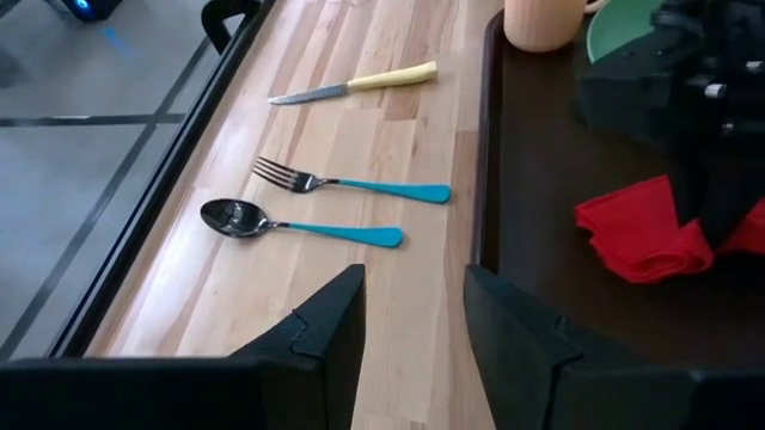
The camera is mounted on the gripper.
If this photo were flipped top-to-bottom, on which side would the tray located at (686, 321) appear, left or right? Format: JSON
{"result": "right"}

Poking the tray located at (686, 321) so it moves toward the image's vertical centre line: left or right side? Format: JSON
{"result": "right"}

